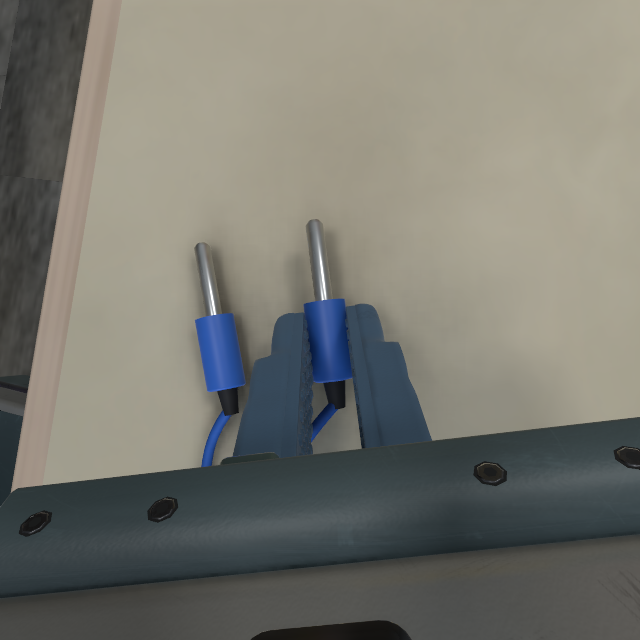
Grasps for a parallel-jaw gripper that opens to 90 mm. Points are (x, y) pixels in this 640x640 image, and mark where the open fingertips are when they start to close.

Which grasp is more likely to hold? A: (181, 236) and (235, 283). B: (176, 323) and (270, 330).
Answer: B

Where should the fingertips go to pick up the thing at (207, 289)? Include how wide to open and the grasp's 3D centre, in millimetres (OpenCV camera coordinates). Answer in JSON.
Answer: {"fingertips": [[174, 354], [274, 353]], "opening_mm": 40, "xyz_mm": [-38, 13, 179]}

